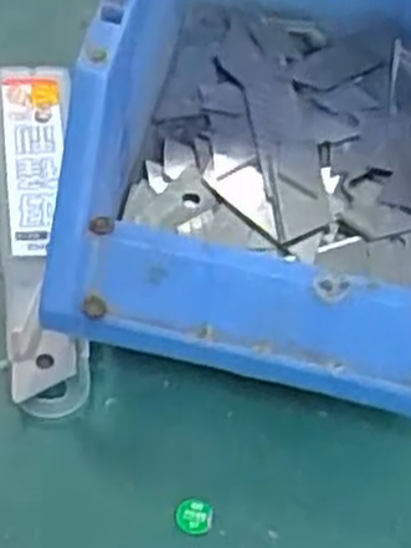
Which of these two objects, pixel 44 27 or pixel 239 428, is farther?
pixel 44 27

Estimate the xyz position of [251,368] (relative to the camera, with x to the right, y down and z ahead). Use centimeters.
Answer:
(1.2, 2.5, 25.4)

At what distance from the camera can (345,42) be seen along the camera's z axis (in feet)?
1.190

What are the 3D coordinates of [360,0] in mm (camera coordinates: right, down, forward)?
(56, -99, 369)

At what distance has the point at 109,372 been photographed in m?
0.270

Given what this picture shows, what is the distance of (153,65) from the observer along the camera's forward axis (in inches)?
11.93

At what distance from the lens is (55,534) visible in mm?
241

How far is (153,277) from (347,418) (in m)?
0.074

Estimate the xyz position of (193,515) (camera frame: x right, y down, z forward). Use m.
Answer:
(-0.003, 0.065, 0.249)

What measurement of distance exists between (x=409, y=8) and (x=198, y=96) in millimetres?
89

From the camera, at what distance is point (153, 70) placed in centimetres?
30.6

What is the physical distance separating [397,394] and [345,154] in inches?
4.04

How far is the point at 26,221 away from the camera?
28.8cm

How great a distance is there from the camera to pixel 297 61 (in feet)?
1.162

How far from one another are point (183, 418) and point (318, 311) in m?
0.051

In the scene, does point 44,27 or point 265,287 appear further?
point 44,27

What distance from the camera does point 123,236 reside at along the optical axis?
0.247m

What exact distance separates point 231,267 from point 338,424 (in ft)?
0.203

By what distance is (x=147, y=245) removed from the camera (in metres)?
0.246

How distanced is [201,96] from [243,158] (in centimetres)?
2.8

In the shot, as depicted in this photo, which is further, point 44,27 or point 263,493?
point 44,27
